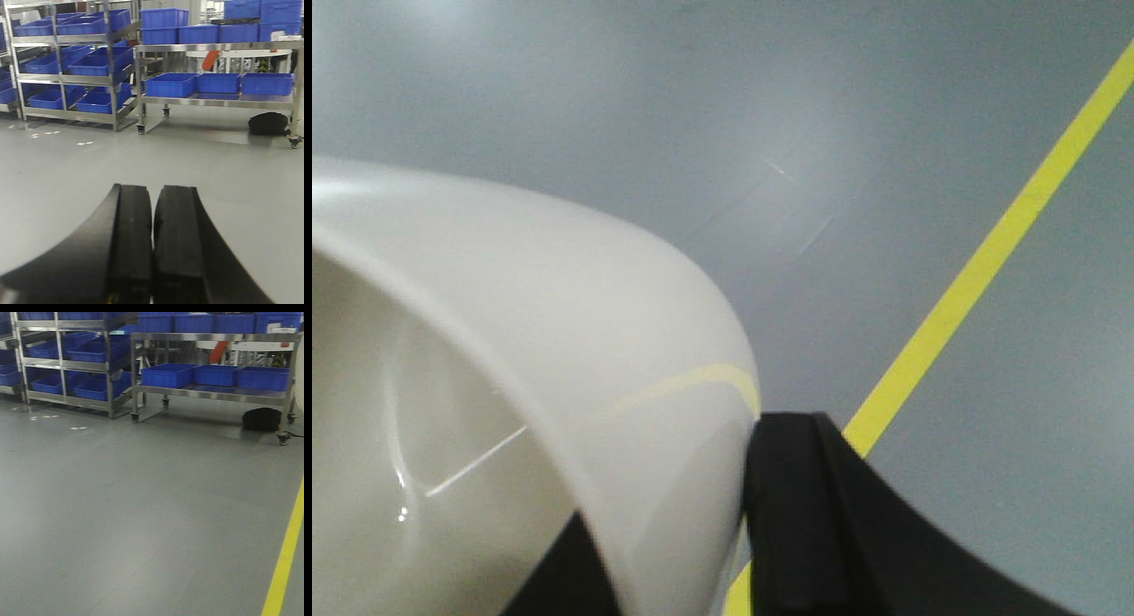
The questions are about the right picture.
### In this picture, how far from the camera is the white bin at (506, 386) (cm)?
7.4 cm.

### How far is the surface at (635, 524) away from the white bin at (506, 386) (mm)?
23 mm.

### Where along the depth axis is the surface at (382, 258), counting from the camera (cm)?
7.5 cm.

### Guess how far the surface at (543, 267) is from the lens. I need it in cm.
9.4 cm.

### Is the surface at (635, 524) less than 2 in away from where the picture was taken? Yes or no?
No.

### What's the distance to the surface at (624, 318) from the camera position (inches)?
3.9 in.

